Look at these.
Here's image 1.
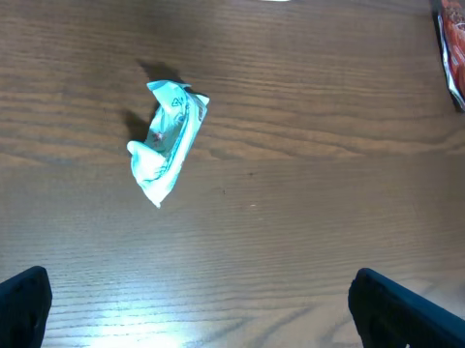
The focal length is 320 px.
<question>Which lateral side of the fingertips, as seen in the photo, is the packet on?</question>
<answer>Left.</answer>
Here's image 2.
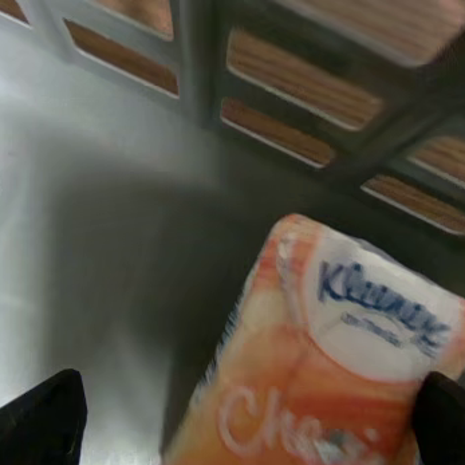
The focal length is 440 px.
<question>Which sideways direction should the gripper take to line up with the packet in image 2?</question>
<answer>Right.</answer>
